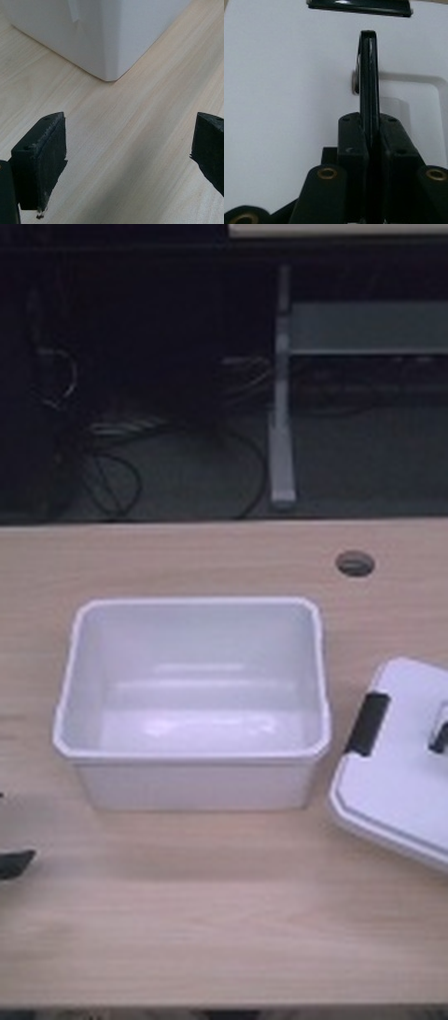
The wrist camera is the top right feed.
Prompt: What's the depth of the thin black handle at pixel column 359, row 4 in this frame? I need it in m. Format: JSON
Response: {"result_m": 0.160}

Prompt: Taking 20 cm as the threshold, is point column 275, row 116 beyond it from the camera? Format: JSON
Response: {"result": false}

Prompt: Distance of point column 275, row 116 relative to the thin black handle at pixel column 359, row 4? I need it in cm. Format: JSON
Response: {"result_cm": 9.2}

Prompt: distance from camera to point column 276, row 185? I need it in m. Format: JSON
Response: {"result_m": 0.104}

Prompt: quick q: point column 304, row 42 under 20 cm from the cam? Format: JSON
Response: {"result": true}

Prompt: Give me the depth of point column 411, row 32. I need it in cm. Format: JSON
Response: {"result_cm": 16.3}

